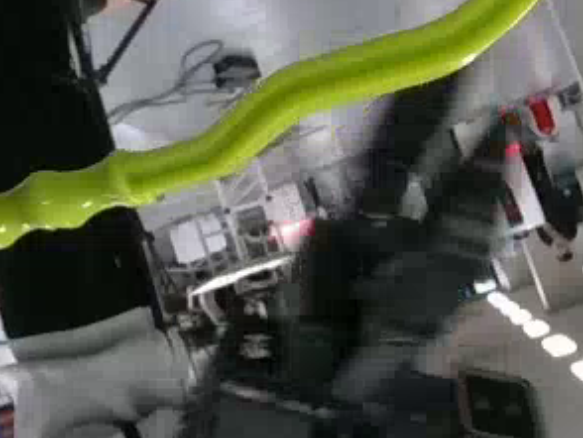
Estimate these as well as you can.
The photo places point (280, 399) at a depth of 1.2 feet.
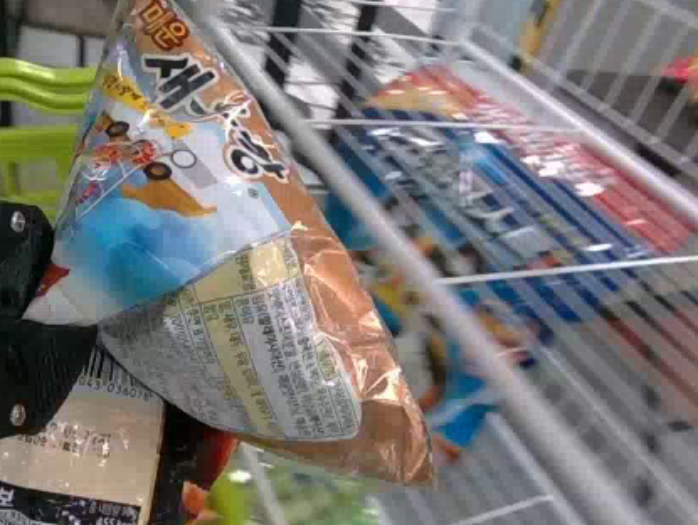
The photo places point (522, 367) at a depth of 1.5 feet.
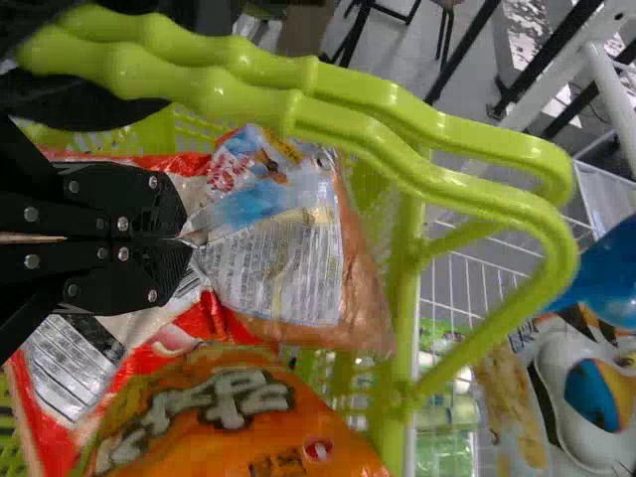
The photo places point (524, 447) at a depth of 1.1 feet.
